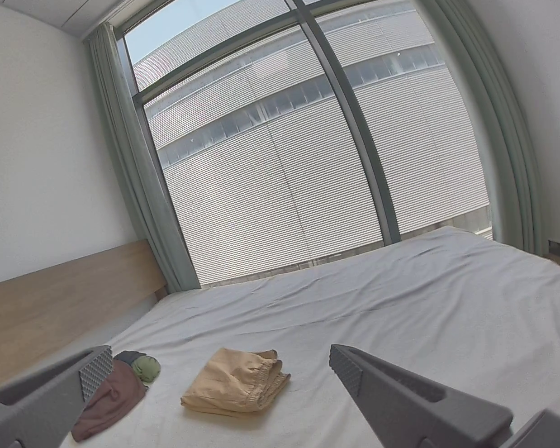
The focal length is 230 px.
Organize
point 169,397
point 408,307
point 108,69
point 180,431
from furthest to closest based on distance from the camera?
point 108,69 > point 408,307 > point 169,397 > point 180,431

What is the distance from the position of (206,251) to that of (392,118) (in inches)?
60.35

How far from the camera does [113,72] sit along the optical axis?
137.1 cm

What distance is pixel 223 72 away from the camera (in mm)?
1524

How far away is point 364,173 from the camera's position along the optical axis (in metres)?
1.523

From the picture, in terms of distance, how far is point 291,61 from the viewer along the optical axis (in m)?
1.478

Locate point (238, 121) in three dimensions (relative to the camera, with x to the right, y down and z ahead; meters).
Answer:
(-0.269, -0.719, 1.556)

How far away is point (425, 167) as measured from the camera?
1.368m

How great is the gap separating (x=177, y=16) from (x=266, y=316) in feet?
7.755

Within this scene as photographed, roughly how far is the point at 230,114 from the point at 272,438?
5.643 ft

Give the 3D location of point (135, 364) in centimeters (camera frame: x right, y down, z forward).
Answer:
(-48.6, 50.7, 63.9)

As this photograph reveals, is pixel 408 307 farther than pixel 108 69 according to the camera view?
No

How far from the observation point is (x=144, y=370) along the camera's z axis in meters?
0.620

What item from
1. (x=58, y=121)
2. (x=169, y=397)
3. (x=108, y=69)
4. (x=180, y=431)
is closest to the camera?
(x=180, y=431)

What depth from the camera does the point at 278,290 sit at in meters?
1.208

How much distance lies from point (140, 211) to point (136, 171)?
299mm

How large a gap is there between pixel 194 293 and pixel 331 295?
0.973 metres

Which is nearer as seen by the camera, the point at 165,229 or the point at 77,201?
the point at 77,201

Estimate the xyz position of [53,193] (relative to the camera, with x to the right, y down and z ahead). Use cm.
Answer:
(-127.3, -19.1, 93.2)

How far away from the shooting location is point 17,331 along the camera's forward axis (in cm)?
51.8

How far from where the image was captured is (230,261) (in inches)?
64.77

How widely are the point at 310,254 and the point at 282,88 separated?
3.735 feet

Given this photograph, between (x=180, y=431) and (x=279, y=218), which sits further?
(x=279, y=218)
